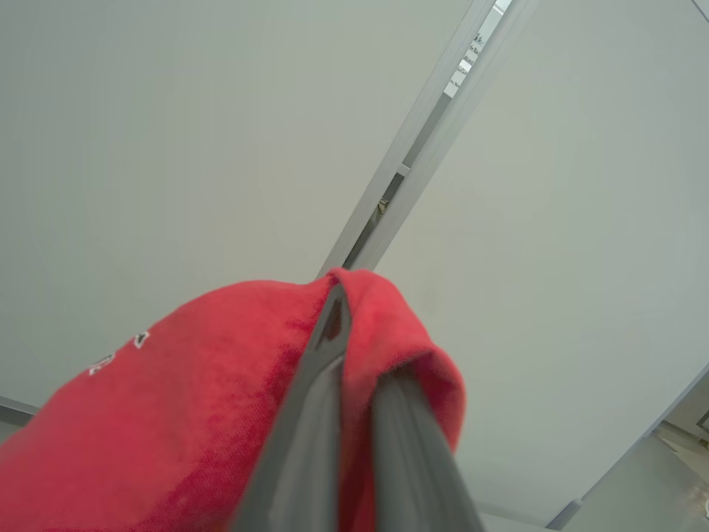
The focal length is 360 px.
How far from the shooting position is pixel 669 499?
2.332m

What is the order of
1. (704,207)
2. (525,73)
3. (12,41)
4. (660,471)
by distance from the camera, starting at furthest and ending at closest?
1. (660,471)
2. (704,207)
3. (525,73)
4. (12,41)

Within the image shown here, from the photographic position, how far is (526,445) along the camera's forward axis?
0.925m

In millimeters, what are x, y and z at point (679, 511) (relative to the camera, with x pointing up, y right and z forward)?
(-1554, 2061, 2232)

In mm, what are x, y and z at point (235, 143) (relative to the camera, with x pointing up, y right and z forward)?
(182, -176, 534)

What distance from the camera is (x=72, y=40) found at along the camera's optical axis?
44.0 cm

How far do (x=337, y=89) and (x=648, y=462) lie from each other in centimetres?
366.3

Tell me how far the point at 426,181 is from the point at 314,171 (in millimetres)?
189

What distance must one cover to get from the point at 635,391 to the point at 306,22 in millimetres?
1120

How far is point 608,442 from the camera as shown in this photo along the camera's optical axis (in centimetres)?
99.5

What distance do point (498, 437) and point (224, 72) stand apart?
3.148 feet

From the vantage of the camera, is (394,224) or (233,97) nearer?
(233,97)

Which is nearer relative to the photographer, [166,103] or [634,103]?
[166,103]

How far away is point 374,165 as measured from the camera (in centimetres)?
59.4

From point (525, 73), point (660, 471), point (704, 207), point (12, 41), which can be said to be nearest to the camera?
point (12, 41)

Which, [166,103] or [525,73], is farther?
[525,73]

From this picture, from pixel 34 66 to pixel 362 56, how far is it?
0.442m

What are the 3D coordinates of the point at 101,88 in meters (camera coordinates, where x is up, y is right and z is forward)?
(0.240, -0.341, 0.468)

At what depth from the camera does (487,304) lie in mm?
735

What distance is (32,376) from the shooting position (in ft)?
1.961

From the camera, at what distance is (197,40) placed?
1.550 ft

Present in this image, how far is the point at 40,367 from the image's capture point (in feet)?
1.954

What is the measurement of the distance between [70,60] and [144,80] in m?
0.093
